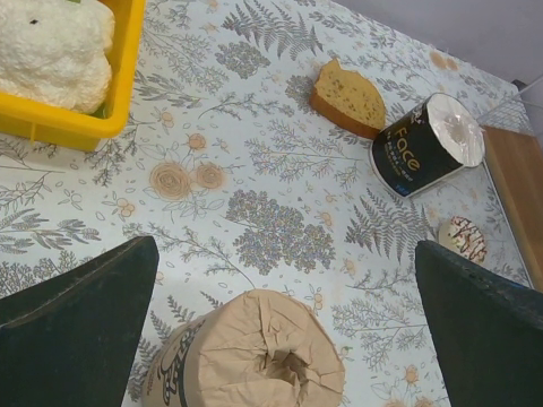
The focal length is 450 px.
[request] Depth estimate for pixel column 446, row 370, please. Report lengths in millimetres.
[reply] 120 mm.
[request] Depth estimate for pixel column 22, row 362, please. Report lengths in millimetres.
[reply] 78 mm.
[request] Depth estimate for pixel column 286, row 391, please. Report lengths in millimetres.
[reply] 275 mm.
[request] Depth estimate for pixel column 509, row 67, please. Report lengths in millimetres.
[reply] 882 mm.
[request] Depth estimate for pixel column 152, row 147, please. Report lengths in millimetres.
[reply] 427 mm.
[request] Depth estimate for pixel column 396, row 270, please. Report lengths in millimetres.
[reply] 521 mm.
